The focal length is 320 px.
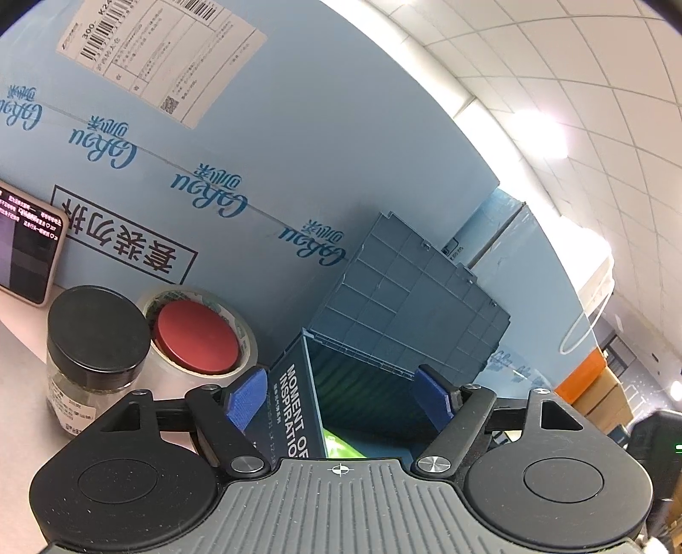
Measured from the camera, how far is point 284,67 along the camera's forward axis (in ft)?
0.51

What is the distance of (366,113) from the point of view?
7.31 inches

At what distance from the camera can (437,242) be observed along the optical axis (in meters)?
0.27

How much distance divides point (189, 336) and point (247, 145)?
13.0cm

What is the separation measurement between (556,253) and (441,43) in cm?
372.3

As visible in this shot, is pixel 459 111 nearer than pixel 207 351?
No

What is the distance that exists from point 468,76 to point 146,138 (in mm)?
4100

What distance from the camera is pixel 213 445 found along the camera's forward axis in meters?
0.07

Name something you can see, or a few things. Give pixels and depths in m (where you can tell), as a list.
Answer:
- phone [26,247]
- black lid [92,354]: 0.109 m
- green tube [341,445]: 0.259 m
- light blue cardboard wall [256,149]: 0.184 m
- red lid [196,333]: 0.201 m

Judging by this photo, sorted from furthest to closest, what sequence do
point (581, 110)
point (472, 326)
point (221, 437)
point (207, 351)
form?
point (581, 110)
point (472, 326)
point (207, 351)
point (221, 437)

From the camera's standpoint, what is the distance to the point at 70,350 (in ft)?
0.33

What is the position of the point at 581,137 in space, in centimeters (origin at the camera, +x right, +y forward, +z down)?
(234.0, 216.3, -153.2)

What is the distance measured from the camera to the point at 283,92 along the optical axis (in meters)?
0.17

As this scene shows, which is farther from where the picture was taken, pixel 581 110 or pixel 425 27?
pixel 425 27

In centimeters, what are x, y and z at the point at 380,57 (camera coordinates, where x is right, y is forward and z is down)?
(2.5, 16.2, -15.2)

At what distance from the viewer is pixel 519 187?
13.318 feet

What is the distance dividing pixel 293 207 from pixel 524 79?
10.790ft

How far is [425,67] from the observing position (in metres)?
3.10
